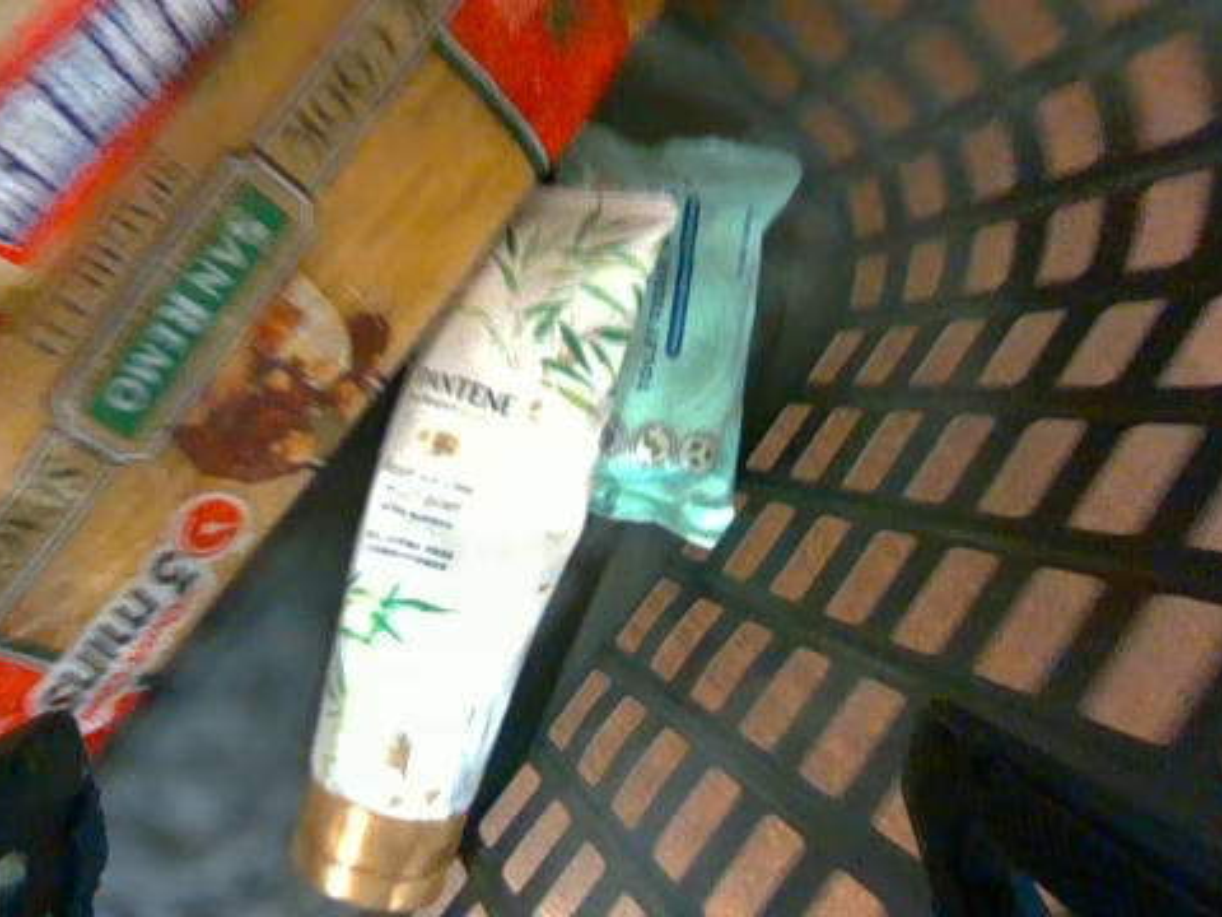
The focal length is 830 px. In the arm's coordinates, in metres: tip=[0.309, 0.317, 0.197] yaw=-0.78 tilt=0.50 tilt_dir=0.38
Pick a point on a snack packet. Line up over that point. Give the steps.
Snack packet: pixel (70, 513)
Spot straight below the gripper: (395, 579)
Offset right in the picture ~ -0.080 m
Offset up in the picture ~ 0.021 m
Picture right, in the arm's axes = (cos(yaw), sin(yaw)) = (cos(-0.78), sin(-0.78)) = (0.711, -0.703)
Picture up, in the arm's axes = (-sin(yaw), cos(yaw)) = (0.703, 0.711)
Move = offset right * picture right + offset up * picture up = -0.080 * (0.711, -0.703) + 0.021 * (0.703, 0.711) = (-0.042, 0.071) m
Target = tip + move = (0.309, 0.317) + (-0.042, 0.071) = (0.267, 0.388) m
Distance to move = sqrt((-0.042)**2 + 0.071**2) = 0.082 m
Lined up already (within 0.02 m)? 0.082 >= 0.02, so no
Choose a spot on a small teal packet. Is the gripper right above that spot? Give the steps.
Small teal packet: pixel (731, 179)
Spot straight below the gripper: (395, 579)
Offset right in the picture ~ 0.103 m
Offset up in the picture ~ 0.122 m
Picture right, in the arm's axes = (cos(yaw), sin(yaw)) = (cos(-0.78), sin(-0.78)) = (0.711, -0.703)
Picture up, in the arm's axes = (-sin(yaw), cos(yaw)) = (0.703, 0.711)
Move = offset right * picture right + offset up * picture up = 0.103 * (0.711, -0.703) + 0.122 * (0.703, 0.711) = (0.159, 0.014) m
Target = tip + move = (0.309, 0.317) + (0.159, 0.014) = (0.468, 0.331) m
Distance to move = sqrt(0.159**2 + 0.014**2) = 0.160 m
Lined up (within 0.02 m)? 0.160 >= 0.02, so no
